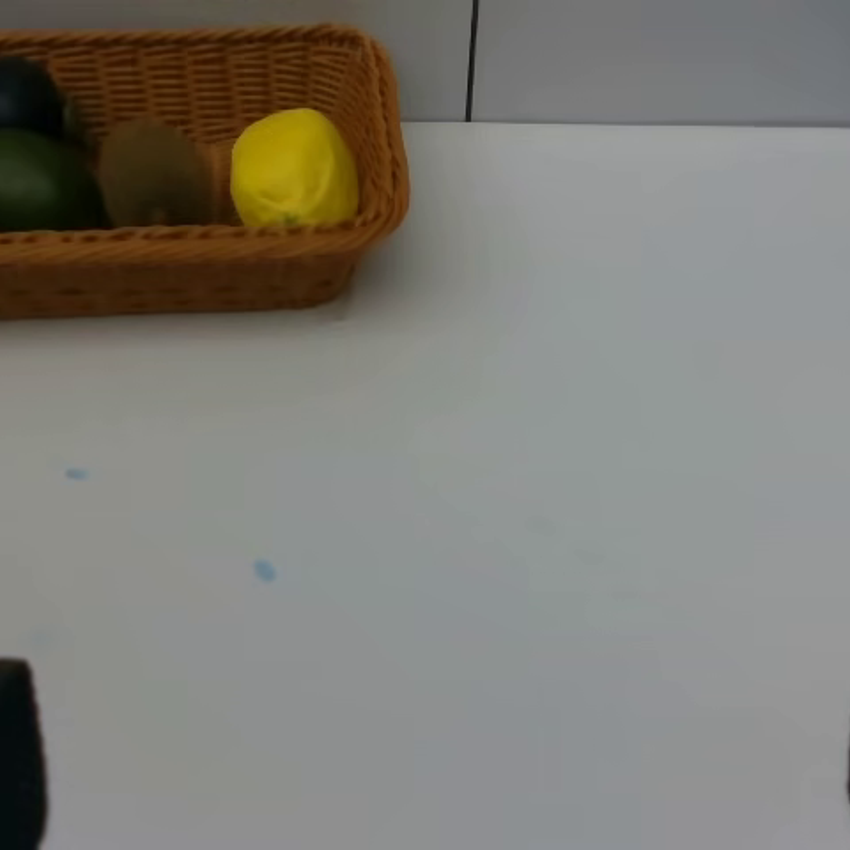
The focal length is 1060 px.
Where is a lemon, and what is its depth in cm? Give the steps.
Position in the image: (294, 163)
Edges: (232, 168), (354, 165)
Apparent span = √((354 - 232)² + (168 - 165)²) = 122 px
Real span ≈ 5.5 cm
Distance from the camera = focal length × real span / apparent span = 1060 × 5.5 / 122 = 47.8 cm
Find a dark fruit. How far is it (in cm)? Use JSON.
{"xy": [11, 92], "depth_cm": 49.8}
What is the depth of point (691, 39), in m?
0.564
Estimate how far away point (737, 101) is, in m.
0.592
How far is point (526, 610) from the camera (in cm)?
39.1
